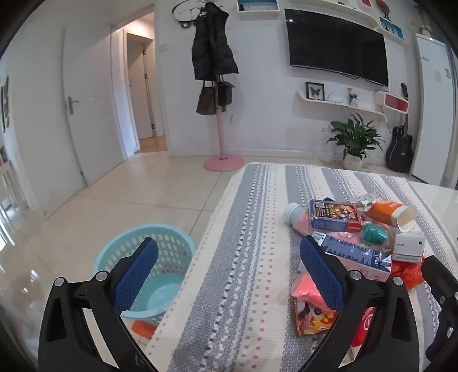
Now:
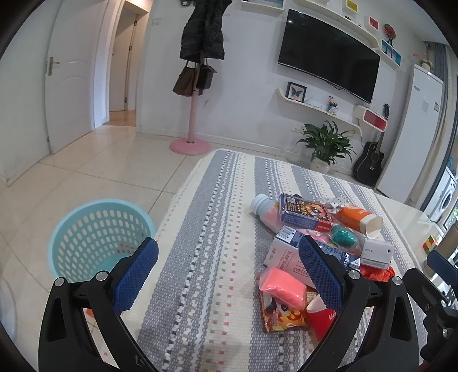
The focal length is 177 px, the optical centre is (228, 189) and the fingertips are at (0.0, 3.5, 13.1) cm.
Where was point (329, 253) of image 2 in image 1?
[358, 253]
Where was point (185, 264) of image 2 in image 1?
[223, 277]
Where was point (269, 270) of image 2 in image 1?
[302, 276]
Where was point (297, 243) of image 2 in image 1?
[327, 247]
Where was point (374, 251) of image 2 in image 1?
[406, 245]
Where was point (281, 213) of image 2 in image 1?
[311, 219]
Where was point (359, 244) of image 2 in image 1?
[389, 240]
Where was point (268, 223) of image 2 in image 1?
[301, 230]
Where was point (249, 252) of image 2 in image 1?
[284, 260]
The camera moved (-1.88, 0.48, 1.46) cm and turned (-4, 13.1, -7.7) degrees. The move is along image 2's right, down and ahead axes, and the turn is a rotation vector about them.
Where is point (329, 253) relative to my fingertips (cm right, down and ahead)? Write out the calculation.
Same point in image 1: (358, 253)
Lens distortion: too large to triangulate
Estimated depth: about 19.6 cm
Right of the camera: about 13.4 cm
Down from the camera: about 8.5 cm
From the fingertips = (right, down, depth) - fingertips = (13.4, 8.5, 19.6) - (0.0, 3.5, 13.1) = (13.4, 5.0, 6.5) cm
Between the fingers? no
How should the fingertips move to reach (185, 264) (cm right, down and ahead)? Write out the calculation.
Same point in image 1: (223, 277)
Lens distortion: too large to triangulate
Estimated depth: about 22.2 cm
Right of the camera: about -6.0 cm
Down from the camera: about 10.3 cm
From the fingertips = (right, down, depth) - fingertips = (-6.0, 10.3, 22.2) - (0.0, 3.5, 13.1) = (-6.0, 6.8, 9.1) cm
Between the fingers? no
